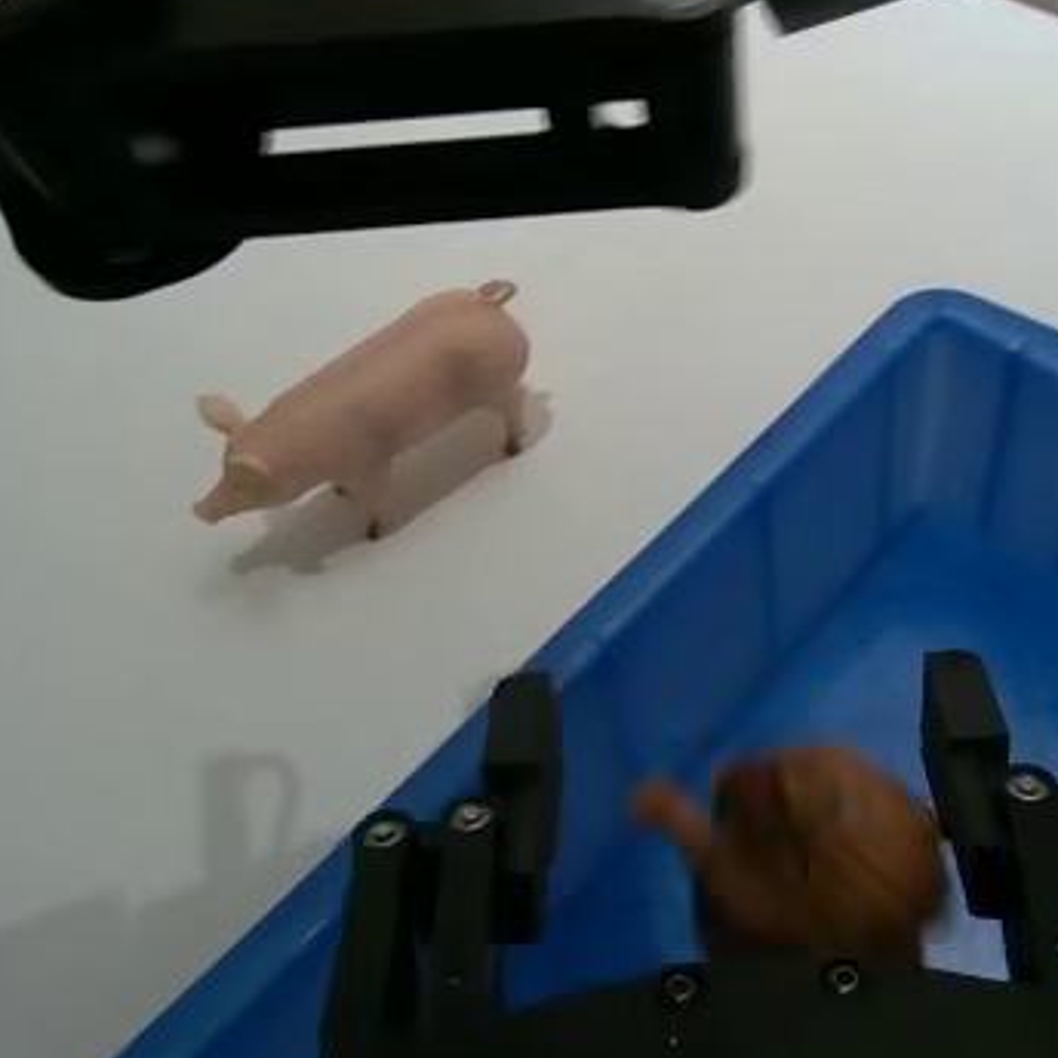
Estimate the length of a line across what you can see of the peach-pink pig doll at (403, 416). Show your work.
Real size ≈ 9.2 cm
Edge pixels: (194, 511), (528, 360)
Size in the image = √((528 - 194)² + (511 - 360)²) = 367 px
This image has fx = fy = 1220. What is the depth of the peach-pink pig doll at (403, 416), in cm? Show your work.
Distance from the camera = focal length × real size / size in the image = 1220 × 9.2 / 367 = 30.6 cm
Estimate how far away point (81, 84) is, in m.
0.075
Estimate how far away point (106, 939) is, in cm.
25.9
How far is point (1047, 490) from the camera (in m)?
0.283
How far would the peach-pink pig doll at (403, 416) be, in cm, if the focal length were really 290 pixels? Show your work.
Distance from the camera = focal length × real size / size in the image = 290 × 9.2 / 367 = 7.3 cm
